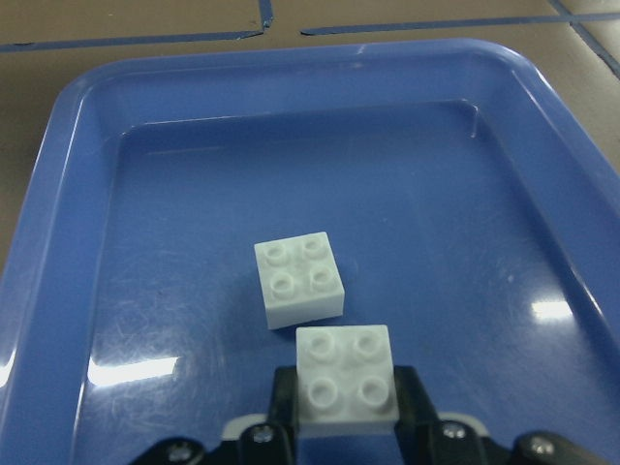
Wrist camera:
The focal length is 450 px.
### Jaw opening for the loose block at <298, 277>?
3.2cm

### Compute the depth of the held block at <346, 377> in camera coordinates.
14.5cm

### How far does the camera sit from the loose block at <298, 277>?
18.2cm

